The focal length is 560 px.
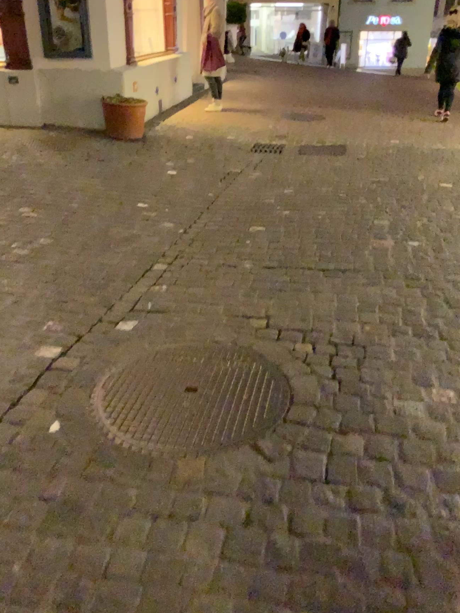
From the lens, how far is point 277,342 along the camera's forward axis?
2.43 meters

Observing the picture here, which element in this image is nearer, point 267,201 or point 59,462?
point 59,462

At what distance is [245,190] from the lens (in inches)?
182

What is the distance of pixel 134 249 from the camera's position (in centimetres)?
342

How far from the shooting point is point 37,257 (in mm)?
3244

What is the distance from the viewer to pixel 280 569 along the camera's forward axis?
142 cm

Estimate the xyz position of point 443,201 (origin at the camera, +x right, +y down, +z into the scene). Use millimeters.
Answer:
(1681, -829, 4419)

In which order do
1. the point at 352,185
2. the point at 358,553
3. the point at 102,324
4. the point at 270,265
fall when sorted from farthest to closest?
the point at 352,185
the point at 270,265
the point at 102,324
the point at 358,553

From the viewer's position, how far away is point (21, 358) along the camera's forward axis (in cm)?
232

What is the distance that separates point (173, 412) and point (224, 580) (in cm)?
68

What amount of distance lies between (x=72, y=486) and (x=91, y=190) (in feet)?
10.8

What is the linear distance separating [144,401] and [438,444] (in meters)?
1.01

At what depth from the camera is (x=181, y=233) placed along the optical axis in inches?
145

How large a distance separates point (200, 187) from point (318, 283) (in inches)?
81.0

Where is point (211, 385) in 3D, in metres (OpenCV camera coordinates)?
(-0.07, 0.30, 2.14)

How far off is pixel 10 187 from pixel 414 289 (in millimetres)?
3235

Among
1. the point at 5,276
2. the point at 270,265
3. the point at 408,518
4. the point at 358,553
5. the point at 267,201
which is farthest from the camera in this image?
the point at 267,201

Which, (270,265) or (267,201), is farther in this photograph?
(267,201)

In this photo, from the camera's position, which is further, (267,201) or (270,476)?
(267,201)

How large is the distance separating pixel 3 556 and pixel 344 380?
1.29 meters

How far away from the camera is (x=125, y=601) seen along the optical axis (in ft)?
4.44

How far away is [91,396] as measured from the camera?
2.08 meters

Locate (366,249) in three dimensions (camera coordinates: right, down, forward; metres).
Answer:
(0.83, -0.35, 3.44)
